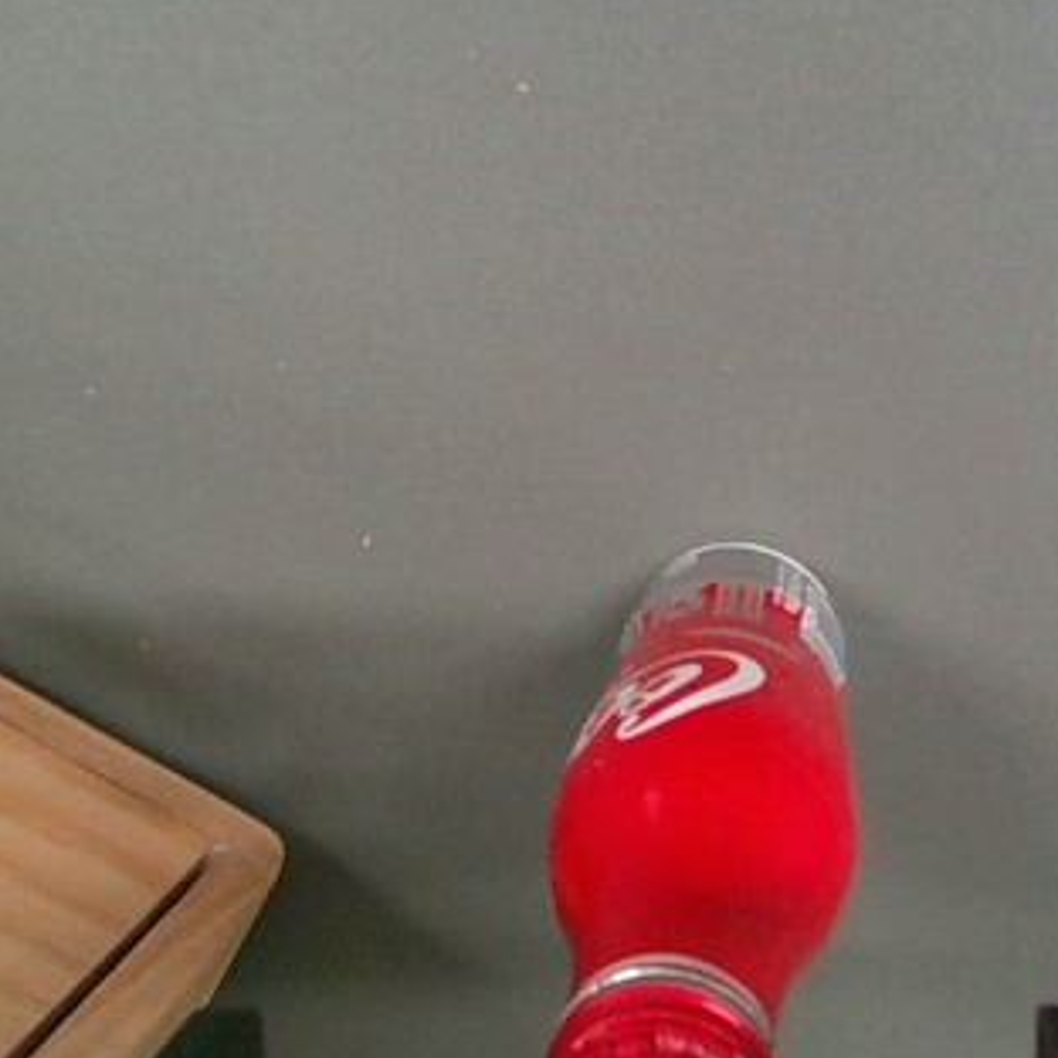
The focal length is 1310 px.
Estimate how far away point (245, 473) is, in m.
0.315
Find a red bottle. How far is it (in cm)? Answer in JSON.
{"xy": [707, 835], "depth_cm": 19.7}
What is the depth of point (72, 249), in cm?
30.2
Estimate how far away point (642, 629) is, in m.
0.275
